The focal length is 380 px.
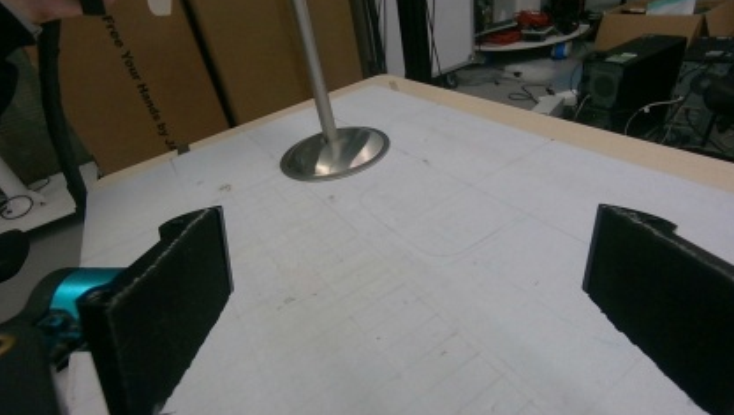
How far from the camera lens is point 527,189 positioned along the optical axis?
0.370 m

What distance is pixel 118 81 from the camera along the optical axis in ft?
4.938

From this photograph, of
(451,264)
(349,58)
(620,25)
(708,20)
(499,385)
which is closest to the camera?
(499,385)

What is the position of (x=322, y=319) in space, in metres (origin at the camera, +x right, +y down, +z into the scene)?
(-0.032, 0.082, 0.281)

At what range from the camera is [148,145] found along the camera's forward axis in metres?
1.645

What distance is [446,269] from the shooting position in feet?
0.984

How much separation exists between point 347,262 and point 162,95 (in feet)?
5.281

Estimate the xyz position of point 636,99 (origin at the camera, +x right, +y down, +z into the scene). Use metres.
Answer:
(1.092, -0.439, 1.540)

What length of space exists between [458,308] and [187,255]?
227 millimetres

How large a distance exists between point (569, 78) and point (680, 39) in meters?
1.052

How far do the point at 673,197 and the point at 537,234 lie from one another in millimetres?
122

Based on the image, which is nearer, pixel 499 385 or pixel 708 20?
pixel 499 385

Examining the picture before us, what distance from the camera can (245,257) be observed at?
1.182ft

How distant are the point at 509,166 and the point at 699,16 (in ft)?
8.171

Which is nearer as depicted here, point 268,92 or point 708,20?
point 268,92

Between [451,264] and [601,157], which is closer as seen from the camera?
[451,264]

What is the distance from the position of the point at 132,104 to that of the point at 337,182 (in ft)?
4.915

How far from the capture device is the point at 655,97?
1.579 m

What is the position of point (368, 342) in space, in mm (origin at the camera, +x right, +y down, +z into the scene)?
(1, 90, 258)

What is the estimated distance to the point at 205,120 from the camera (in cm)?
172.2

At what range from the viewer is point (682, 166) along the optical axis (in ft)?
1.192

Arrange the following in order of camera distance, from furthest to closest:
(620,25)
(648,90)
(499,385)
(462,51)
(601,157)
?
(462,51), (620,25), (648,90), (601,157), (499,385)

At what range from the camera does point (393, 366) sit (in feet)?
0.786
